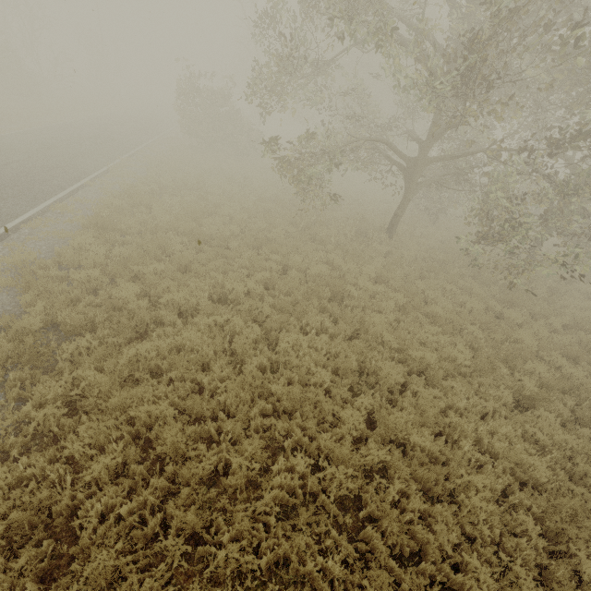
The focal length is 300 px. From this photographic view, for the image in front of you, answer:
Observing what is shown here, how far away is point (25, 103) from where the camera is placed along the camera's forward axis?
2795 cm

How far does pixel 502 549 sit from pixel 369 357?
3.95m

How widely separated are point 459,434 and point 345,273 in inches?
243

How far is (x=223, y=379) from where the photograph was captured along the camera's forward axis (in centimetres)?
619

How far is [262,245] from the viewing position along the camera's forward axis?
37.6ft

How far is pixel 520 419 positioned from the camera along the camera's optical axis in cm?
639

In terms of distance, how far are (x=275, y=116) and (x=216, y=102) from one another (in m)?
28.6

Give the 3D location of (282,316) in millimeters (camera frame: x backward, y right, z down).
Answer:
(-7715, -350, 542)

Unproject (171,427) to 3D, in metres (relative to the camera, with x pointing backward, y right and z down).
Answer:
(-4.63, -1.95, 2.06)

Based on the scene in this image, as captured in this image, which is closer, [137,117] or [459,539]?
[459,539]

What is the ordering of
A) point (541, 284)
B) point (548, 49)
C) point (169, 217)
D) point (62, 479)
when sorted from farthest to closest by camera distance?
point (541, 284) > point (169, 217) > point (548, 49) > point (62, 479)

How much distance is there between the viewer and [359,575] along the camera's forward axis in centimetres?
396

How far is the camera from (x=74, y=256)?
827 cm

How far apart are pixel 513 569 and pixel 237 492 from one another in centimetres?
404

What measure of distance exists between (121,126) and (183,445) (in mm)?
31759

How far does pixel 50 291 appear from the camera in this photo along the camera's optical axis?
7.25 m

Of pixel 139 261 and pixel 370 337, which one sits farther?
pixel 139 261

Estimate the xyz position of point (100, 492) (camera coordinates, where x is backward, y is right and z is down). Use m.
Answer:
(-4.18, -2.76, 2.79)

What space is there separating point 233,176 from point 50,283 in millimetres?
13812

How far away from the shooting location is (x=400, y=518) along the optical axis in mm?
4469

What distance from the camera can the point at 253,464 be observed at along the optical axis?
15.1ft

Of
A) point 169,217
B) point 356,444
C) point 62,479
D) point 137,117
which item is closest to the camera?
point 62,479

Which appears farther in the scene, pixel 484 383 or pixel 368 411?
pixel 484 383
